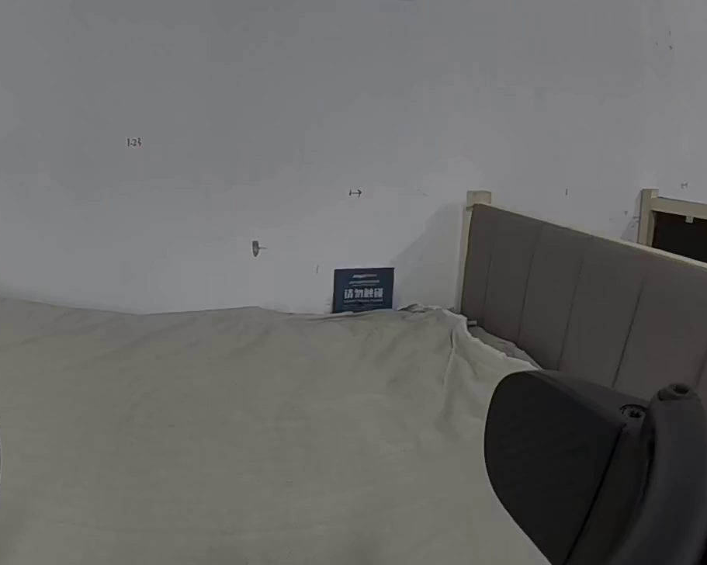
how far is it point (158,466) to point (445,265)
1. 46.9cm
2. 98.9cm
2
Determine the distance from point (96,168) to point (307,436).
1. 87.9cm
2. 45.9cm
1
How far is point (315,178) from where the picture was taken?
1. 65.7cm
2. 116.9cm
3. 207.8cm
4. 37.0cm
2
